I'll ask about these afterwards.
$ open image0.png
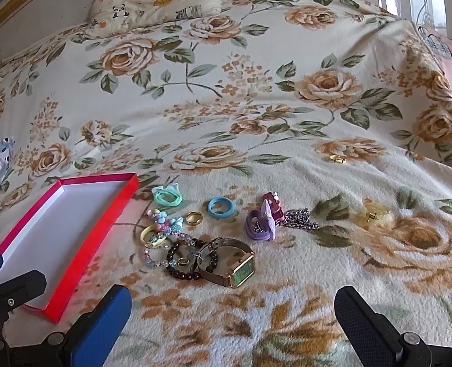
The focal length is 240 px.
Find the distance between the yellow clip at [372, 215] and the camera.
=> 24 centimeters.
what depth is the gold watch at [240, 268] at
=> 21 centimeters.
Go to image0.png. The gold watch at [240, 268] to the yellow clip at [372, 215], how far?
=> 17 centimeters.
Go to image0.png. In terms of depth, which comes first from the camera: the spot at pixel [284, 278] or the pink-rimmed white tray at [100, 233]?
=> The spot at pixel [284, 278].
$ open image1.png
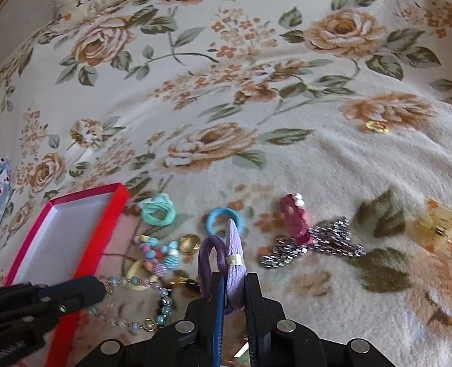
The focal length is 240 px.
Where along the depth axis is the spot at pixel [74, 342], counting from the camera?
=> 18 centimeters.
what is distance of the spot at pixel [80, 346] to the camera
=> 17 centimeters.
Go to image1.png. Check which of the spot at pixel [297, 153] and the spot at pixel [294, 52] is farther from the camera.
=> The spot at pixel [294, 52].
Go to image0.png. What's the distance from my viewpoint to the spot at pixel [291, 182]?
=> 35 centimeters.
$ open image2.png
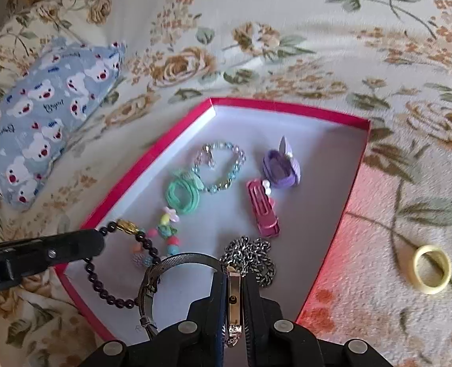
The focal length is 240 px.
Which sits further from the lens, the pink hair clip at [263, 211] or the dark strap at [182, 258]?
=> The pink hair clip.
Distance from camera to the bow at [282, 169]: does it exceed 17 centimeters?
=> Yes.
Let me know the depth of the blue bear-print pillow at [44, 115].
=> 47 centimeters.
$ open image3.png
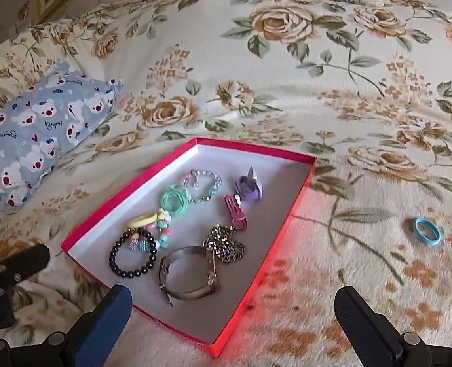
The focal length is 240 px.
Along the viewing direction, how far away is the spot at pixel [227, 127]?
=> 56 centimeters.
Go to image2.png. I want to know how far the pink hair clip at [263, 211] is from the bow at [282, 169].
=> 5 centimeters.
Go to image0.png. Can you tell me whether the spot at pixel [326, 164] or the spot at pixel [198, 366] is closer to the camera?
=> The spot at pixel [198, 366].
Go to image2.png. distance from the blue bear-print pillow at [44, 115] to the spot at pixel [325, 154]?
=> 61 centimeters.
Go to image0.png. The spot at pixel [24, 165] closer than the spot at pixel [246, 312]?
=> No.
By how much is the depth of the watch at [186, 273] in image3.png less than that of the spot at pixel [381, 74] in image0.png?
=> 32 centimeters.
